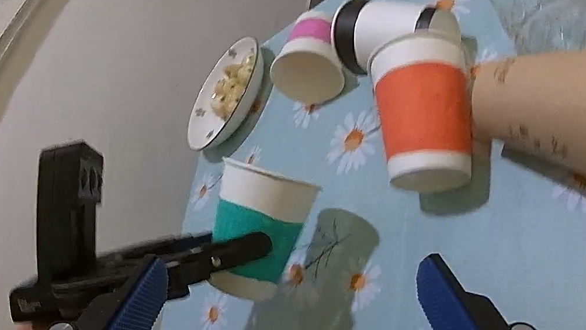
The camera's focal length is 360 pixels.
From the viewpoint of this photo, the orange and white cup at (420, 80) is 21 cm away.
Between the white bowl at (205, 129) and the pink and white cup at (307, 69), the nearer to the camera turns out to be the pink and white cup.
